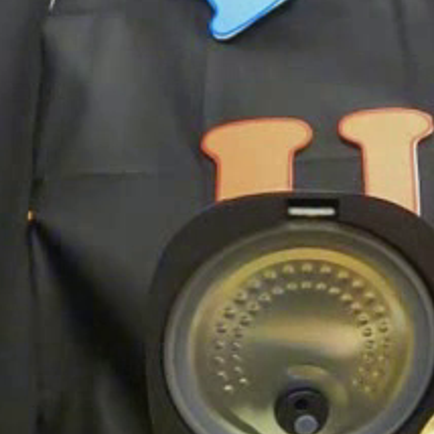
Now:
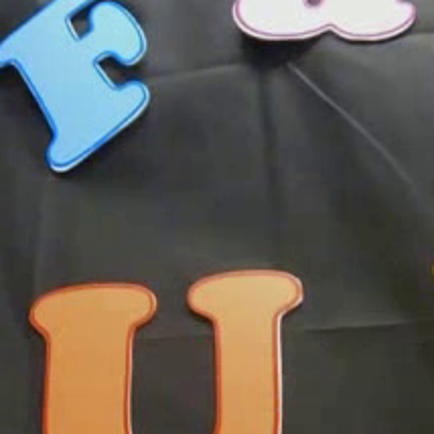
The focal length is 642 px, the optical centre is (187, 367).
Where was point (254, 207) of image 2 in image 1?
[389, 65]
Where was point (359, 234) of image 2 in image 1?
out of view
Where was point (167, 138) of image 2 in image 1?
[313, 15]
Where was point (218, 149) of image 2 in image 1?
[356, 23]
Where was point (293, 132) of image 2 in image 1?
[418, 12]
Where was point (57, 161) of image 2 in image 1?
[219, 31]
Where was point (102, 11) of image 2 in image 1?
out of view
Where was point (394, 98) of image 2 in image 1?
out of view
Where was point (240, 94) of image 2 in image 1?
out of view
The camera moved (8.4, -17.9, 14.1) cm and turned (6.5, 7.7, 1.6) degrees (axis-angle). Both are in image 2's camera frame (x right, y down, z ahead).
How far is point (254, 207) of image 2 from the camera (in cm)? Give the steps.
Match in image 1: (389, 65)
Lens distortion: too large to triangulate
Depth by eye ≈ 68.1 cm
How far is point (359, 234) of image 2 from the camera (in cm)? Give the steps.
Match in image 1: out of view, so can't triangulate
Depth by eye ≈ 63.2 cm
